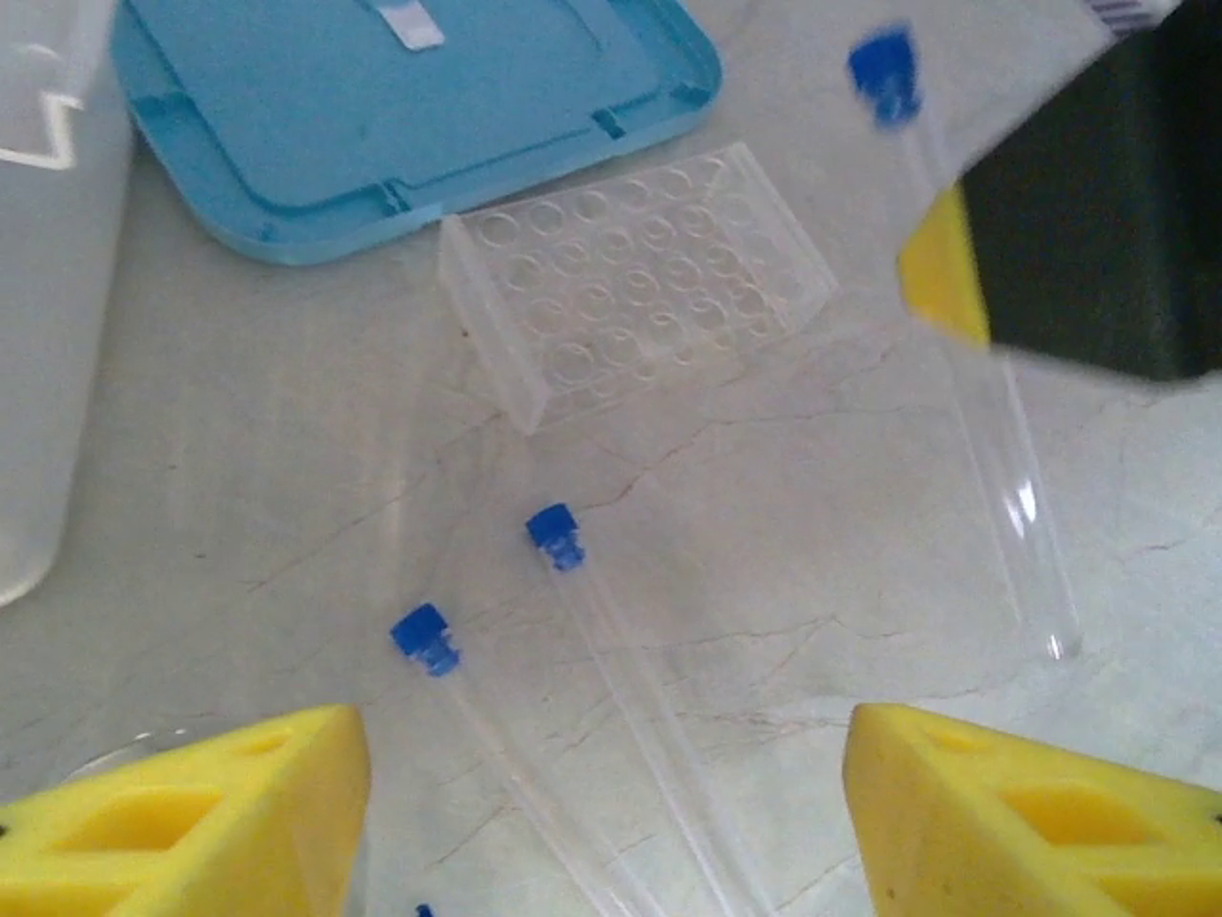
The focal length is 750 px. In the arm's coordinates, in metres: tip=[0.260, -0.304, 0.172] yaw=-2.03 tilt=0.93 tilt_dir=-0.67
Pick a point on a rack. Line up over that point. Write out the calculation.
Rack: pixel (640, 277)
Where the gripper would land: (471, 787)
Error right in the image ≈ 0.047 m
Error up in the image ≈ 0.169 m
Image right, in the arm's axes = (cos(yaw), sin(yaw)) = (cos(-2.03), sin(-2.03)) = (-0.443, -0.896)
Image up, in the arm's axes = (-sin(yaw), cos(yaw)) = (0.896, -0.443)
Move = error right · image right + error up · image up = 0.047 · (-0.443, -0.896) + 0.169 · (0.896, -0.443) = (0.131, -0.117) m
Target = tip + move = (0.260, -0.304) + (0.131, -0.117) = (0.391, -0.421) m
Distance to move = √(0.131² + (-0.117)²) = 0.176 m
Lined up before the move (within 0.02 m)? 0.176 ≥ 0.02, so no
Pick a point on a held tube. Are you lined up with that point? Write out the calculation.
Held tube: pixel (1001, 451)
Where the gripper would land: (471, 787)
Error right in the image ≈ 0.219 m
Error up in the image ≈ 0.133 m
Image right, in the arm's axes = (cos(yaw), sin(yaw)) = (cos(-2.03), sin(-2.03)) = (-0.443, -0.896)
Image up, in the arm's axes = (-sin(yaw), cos(yaw)) = (0.896, -0.443)
Move = error right · image right + error up · image up = 0.219 · (-0.443, -0.896) + 0.133 · (0.896, -0.443) = (0.022, -0.255) m
Target = tip + move = (0.260, -0.304) + (0.022, -0.255) = (0.282, -0.559) m
Distance to move = √(0.022² + (-0.255)²) = 0.256 m
Lined up (within 0.02 m)? 0.256 ≥ 0.02, so no
